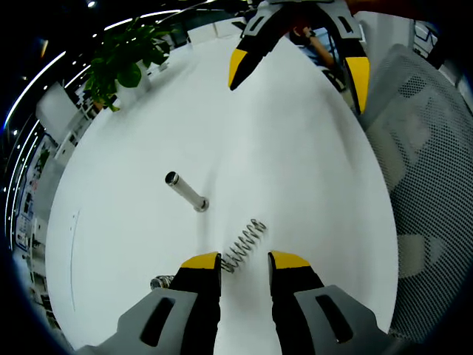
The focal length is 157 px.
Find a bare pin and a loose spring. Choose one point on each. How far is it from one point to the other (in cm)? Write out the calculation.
Bare pin: at (186, 192), depth: about 12.8 cm
Loose spring: at (243, 245), depth: about 13.4 cm
Difference across the image: about 6.9 cm
Depth difference = 13.4 - 12.8 = 0.6 cm
Distance = sqrt(difference across the image^2 + depth difference^2) = sqrt(6.9^2 + 0.6^2) = 6.9 cm
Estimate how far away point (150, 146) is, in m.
0.24
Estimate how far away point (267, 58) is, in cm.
34.4
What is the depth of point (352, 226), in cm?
11.9
